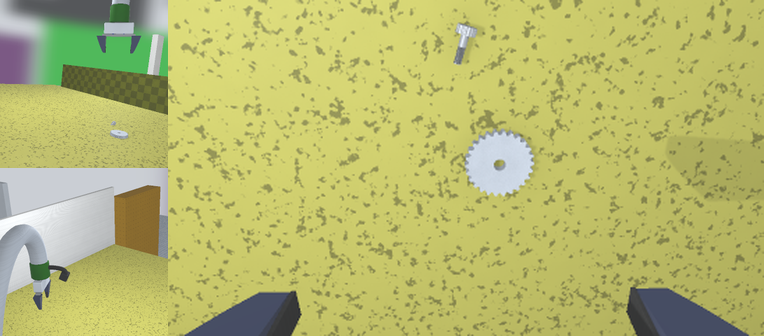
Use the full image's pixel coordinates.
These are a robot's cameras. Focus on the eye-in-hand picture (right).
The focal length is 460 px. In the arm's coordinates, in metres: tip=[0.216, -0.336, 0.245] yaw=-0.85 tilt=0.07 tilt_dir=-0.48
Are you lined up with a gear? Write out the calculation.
Gear: pixel (493, 152)
Spot straight below the gripper: (447, 83)
Gap right in the picture ≈ 0.033 m
Gap up in the picture ≈ -0.053 m
Picture right, in the arm's axes = (cos(yaw), sin(yaw)) = (cos(-0.85), sin(-0.85)) = (0.660, -0.751)
Picture up, in the arm's axes = (-sin(yaw), cos(yaw)) = (0.751, 0.660)
Move = gap right × picture right + gap up × picture up = 0.033 × (0.660, -0.751) + (-0.053) × (0.751, 0.660) = (-0.018, -0.060) m
Target = tip + move = (0.216, -0.336) + (-0.018, -0.060) = (0.198, -0.396) m
Distance to move = √((-0.018)² + (-0.060)²) = 0.063 m
Lined up (within 0.02 m)? 0.063 ≥ 0.02, so no
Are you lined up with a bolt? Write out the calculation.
Bolt: pixel (463, 40)
Spot straight below the gripper: (447, 83)
Gap right in the picture ≈ 0.012 m
Gap up in the picture ≈ 0.031 m
Picture right, in the arm's axes = (cos(yaw), sin(yaw)) = (cos(-0.85), sin(-0.85)) = (0.660, -0.751)
Picture up, in the arm's axes = (-sin(yaw), cos(yaw)) = (0.751, 0.660)
Move = gap right × picture right + gap up × picture up = 0.012 × (0.660, -0.751) + 0.031 × (0.751, 0.660) = (0.031, 0.011) m
Target = tip + move = (0.216, -0.336) + (0.031, 0.011) = (0.247, -0.325) m
Distance to move = √(0.031² + 0.011²) = 0.033 m
Lined up (within 0.02 m)? 0.033 ≥ 0.02, so no
